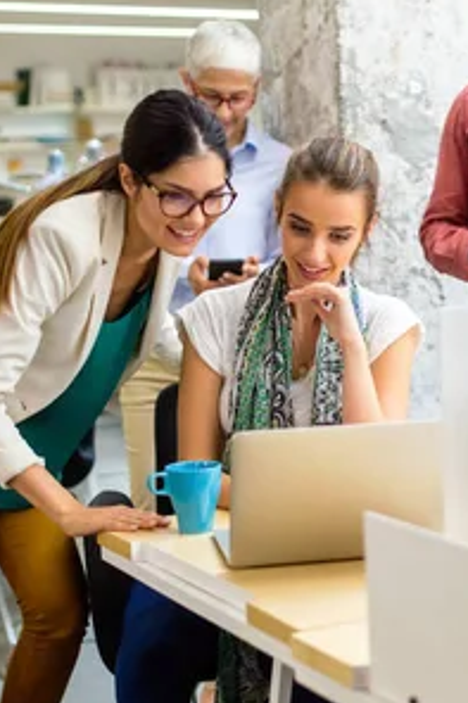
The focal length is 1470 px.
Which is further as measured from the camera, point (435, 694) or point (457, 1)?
point (457, 1)

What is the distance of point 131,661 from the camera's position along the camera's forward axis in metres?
1.96

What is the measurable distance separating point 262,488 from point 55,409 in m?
0.64

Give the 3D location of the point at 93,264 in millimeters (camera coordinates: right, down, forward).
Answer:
(-192, -118, 2060)

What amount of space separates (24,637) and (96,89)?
9.77 metres

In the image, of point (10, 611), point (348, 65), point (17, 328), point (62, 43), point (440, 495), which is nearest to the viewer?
point (440, 495)

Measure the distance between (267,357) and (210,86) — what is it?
1014 millimetres

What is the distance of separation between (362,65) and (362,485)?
1.59 m

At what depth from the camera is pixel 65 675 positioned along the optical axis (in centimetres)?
234

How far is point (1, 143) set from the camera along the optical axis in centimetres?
1133

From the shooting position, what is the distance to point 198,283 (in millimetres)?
2672

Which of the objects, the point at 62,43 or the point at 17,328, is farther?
the point at 62,43

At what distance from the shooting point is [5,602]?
4.16m

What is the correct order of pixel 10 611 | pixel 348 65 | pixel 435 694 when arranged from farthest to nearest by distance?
pixel 10 611 > pixel 348 65 > pixel 435 694

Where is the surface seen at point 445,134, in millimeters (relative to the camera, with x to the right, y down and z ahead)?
(375, -384, 2624)

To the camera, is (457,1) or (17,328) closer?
(17,328)

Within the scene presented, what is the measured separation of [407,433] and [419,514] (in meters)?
0.10

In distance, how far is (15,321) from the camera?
202 cm

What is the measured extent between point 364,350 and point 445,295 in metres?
1.24

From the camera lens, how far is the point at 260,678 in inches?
84.7

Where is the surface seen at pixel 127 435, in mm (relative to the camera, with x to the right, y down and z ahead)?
(-224, 178, 3099)

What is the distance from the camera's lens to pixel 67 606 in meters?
2.27

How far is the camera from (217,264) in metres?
2.77
